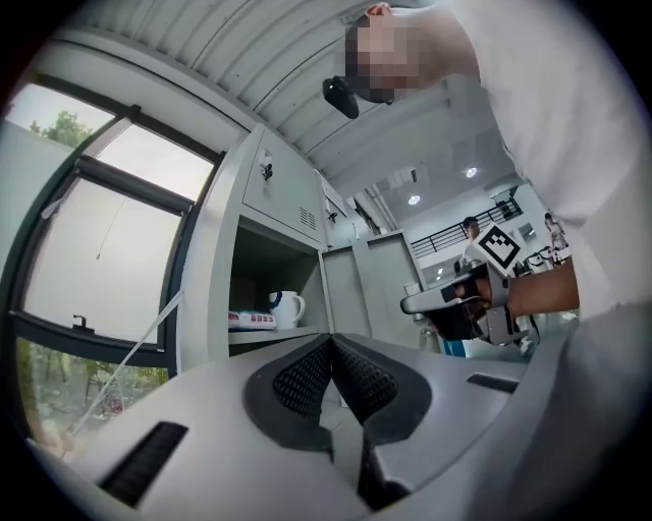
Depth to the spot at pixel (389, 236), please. about 40.9 cm
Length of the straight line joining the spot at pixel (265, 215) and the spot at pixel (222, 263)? about 15.8 cm
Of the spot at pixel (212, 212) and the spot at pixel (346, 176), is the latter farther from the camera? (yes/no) yes
